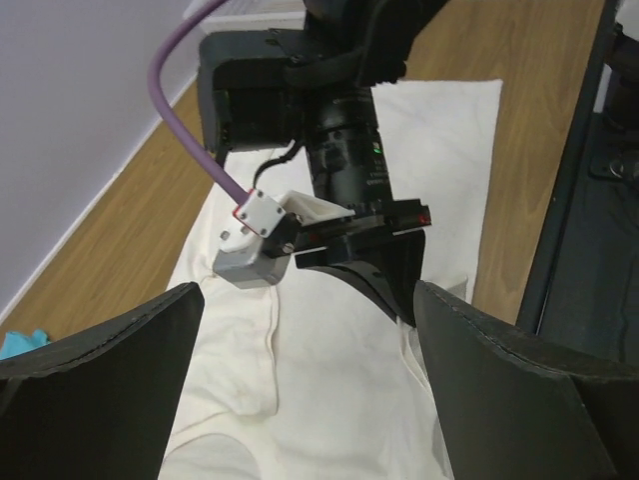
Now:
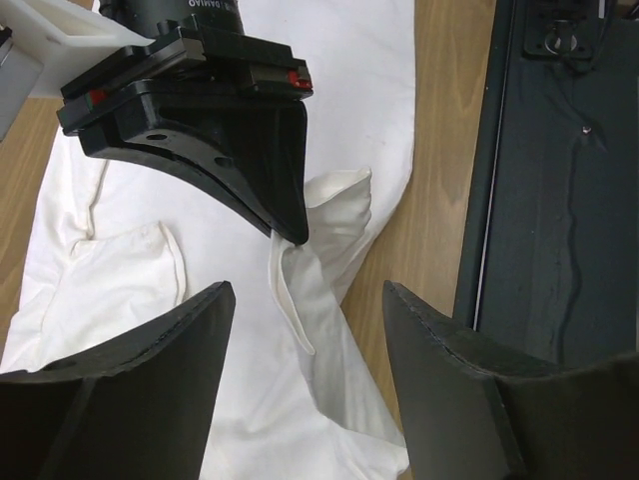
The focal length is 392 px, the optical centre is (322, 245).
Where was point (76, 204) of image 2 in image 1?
[209, 250]
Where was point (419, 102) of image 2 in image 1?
[490, 205]
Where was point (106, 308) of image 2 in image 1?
[215, 330]
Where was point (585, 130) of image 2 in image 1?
out of view
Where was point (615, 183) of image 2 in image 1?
out of view
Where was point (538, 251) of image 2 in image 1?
[587, 347]
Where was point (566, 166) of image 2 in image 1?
[622, 274]
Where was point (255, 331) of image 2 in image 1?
[324, 371]
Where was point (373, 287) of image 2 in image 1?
hidden
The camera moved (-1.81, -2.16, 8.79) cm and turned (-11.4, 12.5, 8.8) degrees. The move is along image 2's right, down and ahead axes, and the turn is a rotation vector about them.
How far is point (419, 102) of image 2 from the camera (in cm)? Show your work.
In image 1: (490, 205)
Lens distortion: small
Corrected for the turn = (490, 205) rotated by (11.4, -12.5, -8.8) degrees = (388, 110)
Disparity in x = 388 - 419 = -31 px
Pixels from centre = 388 - 322 = 66 px
Depth = (focal length * move right - pixels from centre * move ahead) / disparity = (392 * (-1.81) - 66 * 8.79) / (-31) = (-709.52 - 580.14) / (-31) = -1289.66 / (-31) = 41.6 cm
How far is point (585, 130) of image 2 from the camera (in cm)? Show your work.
In image 1: out of view, so can't triangulate
Depth by eye: about 37.5 cm
